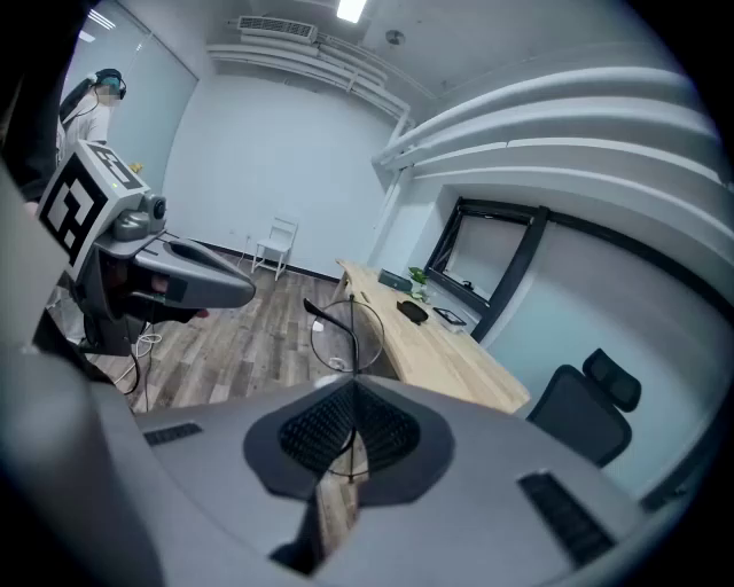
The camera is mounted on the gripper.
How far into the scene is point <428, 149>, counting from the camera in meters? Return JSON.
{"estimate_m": 1.27}

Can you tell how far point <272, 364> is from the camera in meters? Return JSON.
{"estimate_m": 1.11}

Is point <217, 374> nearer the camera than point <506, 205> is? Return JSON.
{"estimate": true}

